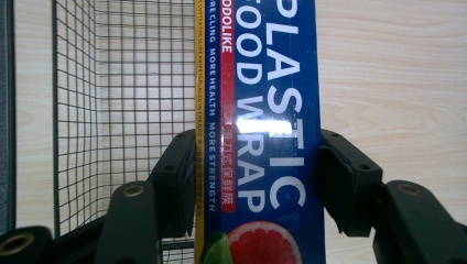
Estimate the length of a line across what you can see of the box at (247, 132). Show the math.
Real span ≈ 4.7 cm
Endpoints: (196, 132), (319, 132)
Span in the image = 319 − 196 = 123 px
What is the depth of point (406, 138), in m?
0.308
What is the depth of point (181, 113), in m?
0.264
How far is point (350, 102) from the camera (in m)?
0.295
